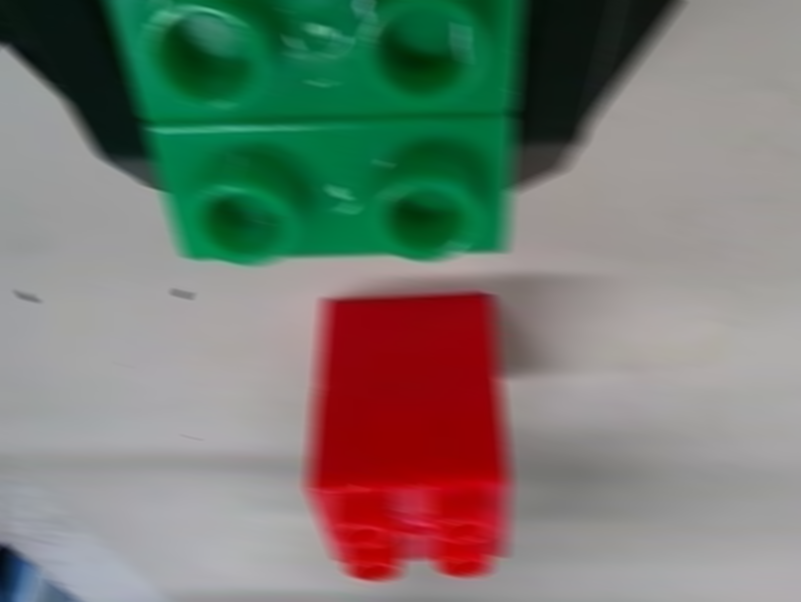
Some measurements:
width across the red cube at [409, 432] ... 1.2in
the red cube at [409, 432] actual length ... 1.9in
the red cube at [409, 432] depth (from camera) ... 4.7in
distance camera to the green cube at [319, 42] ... 2.5in
